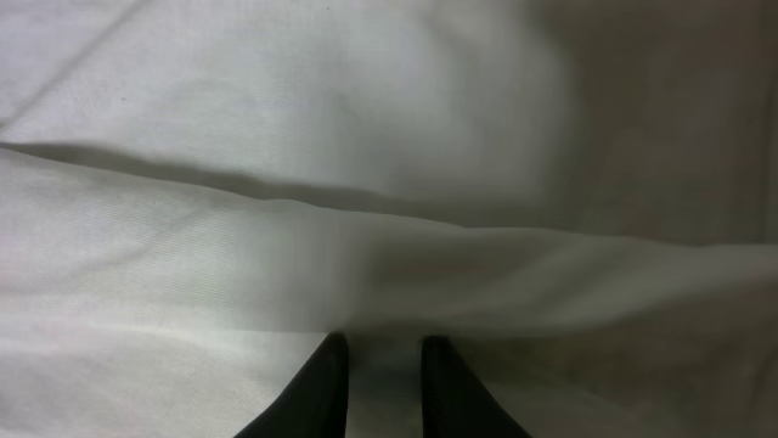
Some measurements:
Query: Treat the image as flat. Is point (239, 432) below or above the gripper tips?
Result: below
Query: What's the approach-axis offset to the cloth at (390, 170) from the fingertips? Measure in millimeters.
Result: 24 mm
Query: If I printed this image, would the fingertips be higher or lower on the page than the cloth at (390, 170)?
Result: lower
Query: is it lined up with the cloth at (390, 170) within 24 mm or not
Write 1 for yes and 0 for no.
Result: 0
